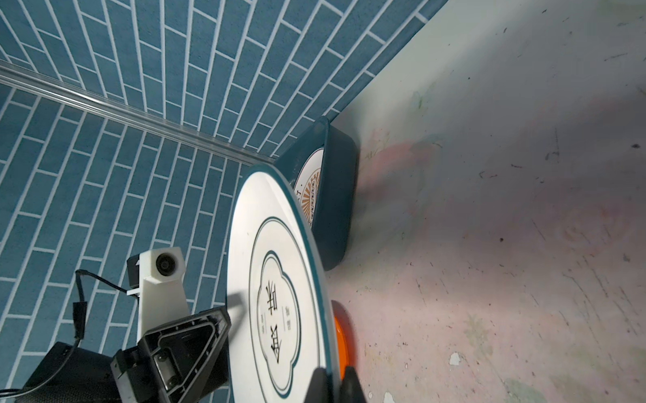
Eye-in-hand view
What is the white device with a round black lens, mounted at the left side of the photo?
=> A camera
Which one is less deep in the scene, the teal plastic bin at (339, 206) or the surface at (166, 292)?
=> The surface at (166, 292).
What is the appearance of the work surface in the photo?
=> The work surface is pale, with scratches, specks and faint pinkish stains.
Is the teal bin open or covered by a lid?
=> The teal bin is open, with a patterned item visible inside it.
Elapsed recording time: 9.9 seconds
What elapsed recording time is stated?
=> 9.9 seconds
